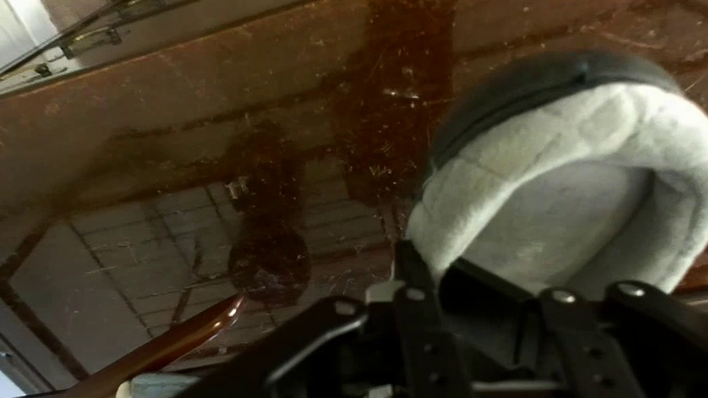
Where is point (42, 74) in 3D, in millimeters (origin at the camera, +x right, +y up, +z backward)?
(-261, 105, -416)

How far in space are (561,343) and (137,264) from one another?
445 mm

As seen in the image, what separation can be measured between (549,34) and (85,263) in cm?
44.1

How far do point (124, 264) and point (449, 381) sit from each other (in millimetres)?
448

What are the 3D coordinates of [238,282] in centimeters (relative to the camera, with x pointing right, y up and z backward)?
(-11.3, -8.2, -48.4)

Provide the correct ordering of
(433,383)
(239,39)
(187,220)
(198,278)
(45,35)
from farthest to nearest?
(45,35), (198,278), (187,220), (239,39), (433,383)

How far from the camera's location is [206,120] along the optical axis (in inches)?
15.08

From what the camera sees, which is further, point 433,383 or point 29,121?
point 29,121

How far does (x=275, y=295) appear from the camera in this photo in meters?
0.495

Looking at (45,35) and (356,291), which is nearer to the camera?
(356,291)

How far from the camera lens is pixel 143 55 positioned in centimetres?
35.6

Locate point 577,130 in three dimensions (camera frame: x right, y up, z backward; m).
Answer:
(0.049, 0.015, -0.113)

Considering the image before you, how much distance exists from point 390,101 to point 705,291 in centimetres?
23.2

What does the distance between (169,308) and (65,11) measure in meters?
0.855

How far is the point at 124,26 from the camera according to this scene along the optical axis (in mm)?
638

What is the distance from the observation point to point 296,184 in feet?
1.371

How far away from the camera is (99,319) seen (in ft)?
1.692

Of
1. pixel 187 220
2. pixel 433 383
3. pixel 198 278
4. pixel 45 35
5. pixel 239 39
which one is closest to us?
pixel 433 383

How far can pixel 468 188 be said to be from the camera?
0.124m

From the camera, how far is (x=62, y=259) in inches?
18.26

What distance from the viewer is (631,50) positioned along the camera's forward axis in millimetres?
352

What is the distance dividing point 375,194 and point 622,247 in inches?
10.89

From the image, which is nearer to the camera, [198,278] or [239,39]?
[239,39]
